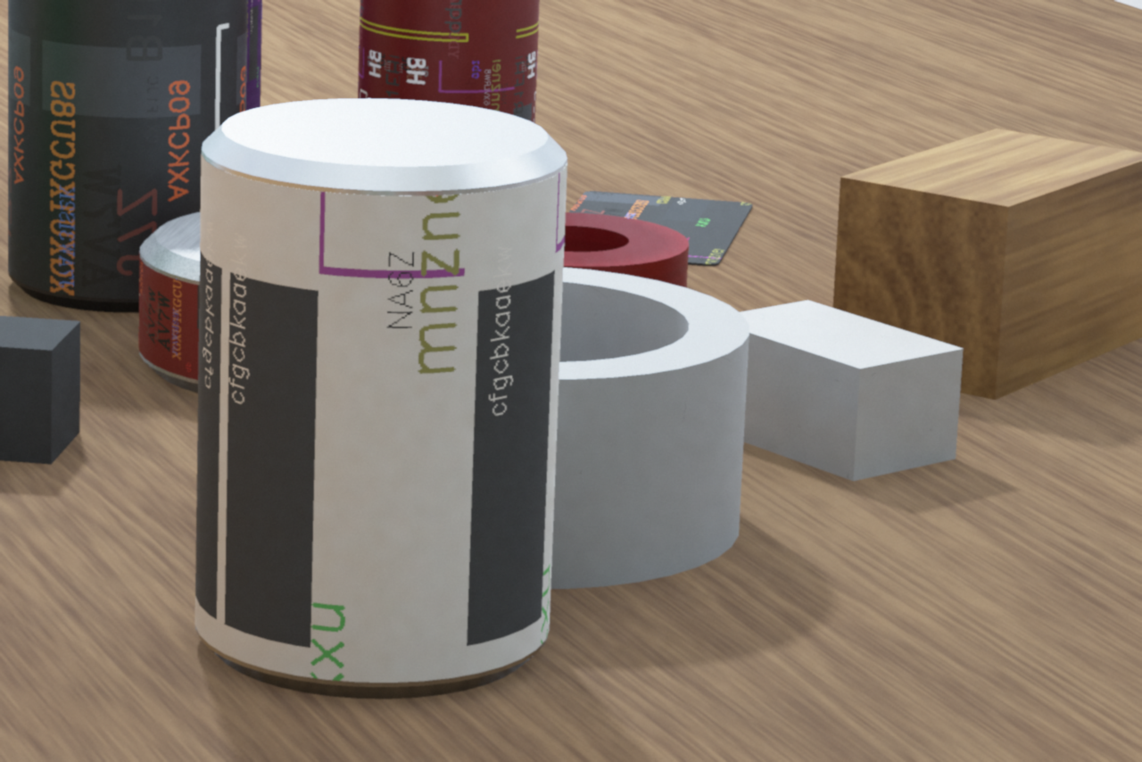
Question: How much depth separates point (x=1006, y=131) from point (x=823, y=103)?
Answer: Just about 297 millimeters.

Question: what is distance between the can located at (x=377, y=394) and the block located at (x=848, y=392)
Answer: That's roughly 207 millimeters.

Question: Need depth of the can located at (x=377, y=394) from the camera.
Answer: The depth is 765 millimeters.

